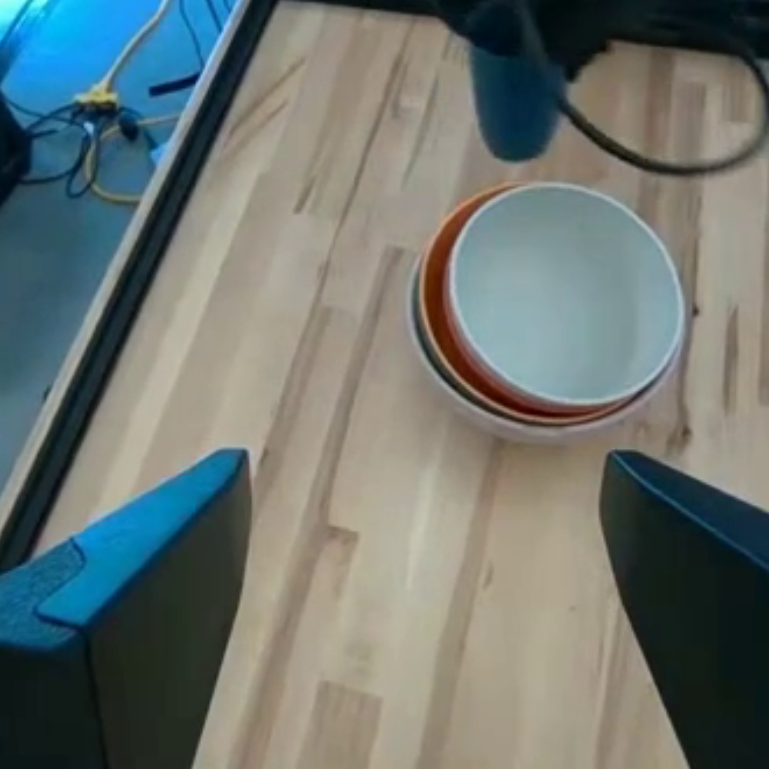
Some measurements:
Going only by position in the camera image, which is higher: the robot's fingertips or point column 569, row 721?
the robot's fingertips
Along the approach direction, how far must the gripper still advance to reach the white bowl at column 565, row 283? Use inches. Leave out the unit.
15.7
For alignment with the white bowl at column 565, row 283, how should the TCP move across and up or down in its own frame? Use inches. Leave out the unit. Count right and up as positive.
[5.2, -2.7]
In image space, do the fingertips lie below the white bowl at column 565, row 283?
yes
